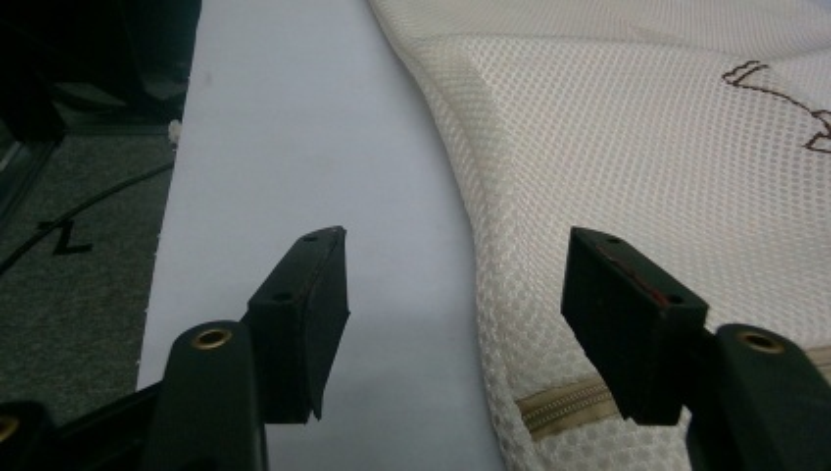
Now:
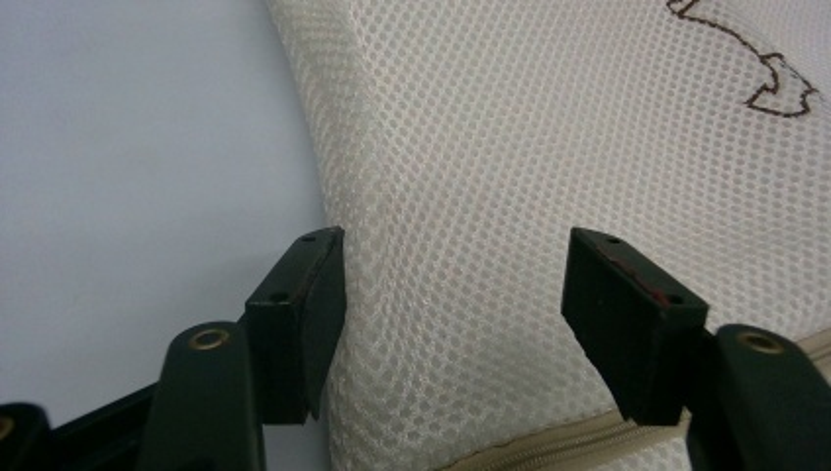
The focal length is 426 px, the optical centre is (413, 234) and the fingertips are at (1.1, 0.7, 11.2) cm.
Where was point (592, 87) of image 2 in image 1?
[669, 132]
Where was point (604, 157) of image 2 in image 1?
[684, 183]
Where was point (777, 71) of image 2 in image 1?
[828, 123]
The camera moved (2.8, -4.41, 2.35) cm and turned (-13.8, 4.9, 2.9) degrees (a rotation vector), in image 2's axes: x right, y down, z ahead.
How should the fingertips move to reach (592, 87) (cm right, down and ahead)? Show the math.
In image 1: (669, 132)
Lens distortion: small
Without the rotation = (669, 132) rotated by (13.8, -4.9, -2.9) degrees = (635, 9)
Disparity in y = 9 - 87 = -78 px
Pixels from centre = 9 - 234 = -225 px
Depth = (focal length · move down - pixels from centre · move ahead) / disparity = (426 · (-4.41) - (-225) · 2.35) / (-78) = (-1878.66 - (-528.75)) / (-78) = -1349.91 / (-78) = 17.3 cm
Right of the camera = (x - centre x) · depth / focal length = (592 - 413) · 17.3 / 426 = 7.3 cm
Down from the camera = (y - centre y) · depth / focal length = (87 - 234) · 17.3 / 426 = -6.0 cm
From the fingertips = (right, down, depth) - fingertips = (7.3, -6.0, 17.3) - (1.1, 0.7, 11.2) = (6.2, -6.7, 6.1) cm
If I closed now, would that point be between the fingertips? no
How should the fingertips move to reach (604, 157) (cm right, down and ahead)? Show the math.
In image 1: (684, 183)
Lens distortion: small
Without the rotation = (684, 183) rotated by (13.8, -4.9, -2.9) degrees = (645, 66)
Disparity in y = 66 - 157 = -91 px
Pixels from centre = 66 - 234 = -168 px
Depth = (focal length · move down - pixels from centre · move ahead) / disparity = (426 · (-4.41) - (-168) · 2.35) / (-91) = (-1878.66 - (-394.8)) / (-91) = -1483.86 / (-91) = 16.3 cm
Right of the camera = (x - centre x) · depth / focal length = (604 - 413) · 16.3 / 426 = 7.3 cm
Down from the camera = (y - centre y) · depth / focal length = (157 - 234) · 16.3 / 426 = -2.9 cm
From the fingertips = (right, down, depth) - fingertips = (7.3, -2.9, 16.3) - (1.1, 0.7, 11.2) = (6.2, -3.6, 5.1) cm
If I closed now, would that point be between the fingertips? no
